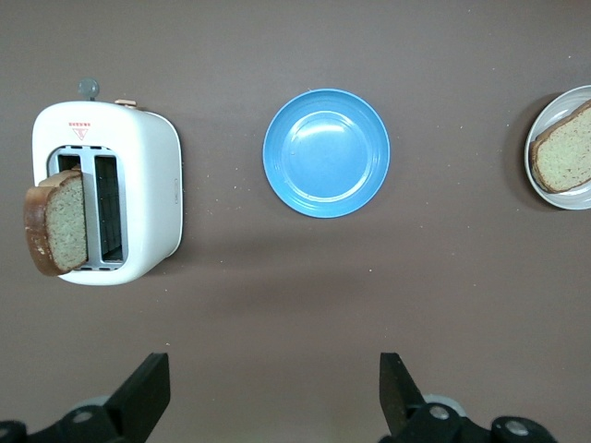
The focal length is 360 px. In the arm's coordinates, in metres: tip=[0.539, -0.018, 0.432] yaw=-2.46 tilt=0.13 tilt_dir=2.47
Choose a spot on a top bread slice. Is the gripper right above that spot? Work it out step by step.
Top bread slice: pixel (54, 203)
Going straight down, the gripper lands at: (284, 206)
Offset right in the picture ≈ -0.234 m
Offset up in the picture ≈ 0.045 m
Picture right, in the arm's axes = (cos(yaw), sin(yaw)) = (cos(-2.46), sin(-2.46)) = (-0.777, -0.630)
Picture up, in the arm's axes = (-sin(yaw), cos(yaw)) = (0.630, -0.777)
Move = offset right × picture right + offset up × picture up = -0.234 × (-0.777, -0.630) + 0.045 × (0.630, -0.777) = (0.210, 0.112) m
Goal = tip + move = (0.539, -0.018) + (0.210, 0.112) = (0.749, 0.094) m
Distance to move = √(0.210² + 0.112²) = 0.238 m
Lined up (within 0.02 m)? 0.238 ≥ 0.02, so no
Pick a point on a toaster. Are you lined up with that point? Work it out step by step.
Toaster: pixel (124, 147)
Going straight down, the gripper lands at: (284, 206)
Offset right in the picture ≈ -0.183 m
Offset up in the picture ≈ 0.100 m
Picture right, in the arm's axes = (cos(yaw), sin(yaw)) = (cos(-2.46), sin(-2.46)) = (-0.777, -0.630)
Picture up, in the arm's axes = (-sin(yaw), cos(yaw)) = (0.630, -0.777)
Move = offset right × picture right + offset up × picture up = -0.183 × (-0.777, -0.630) + 0.100 × (0.630, -0.777) = (0.205, 0.038) m
Goal = tip + move = (0.539, -0.018) + (0.205, 0.038) = (0.744, 0.020) m
Distance to move = √(0.205² + 0.038²) = 0.208 m
Lined up (within 0.02 m)? 0.208 ≥ 0.02, so no
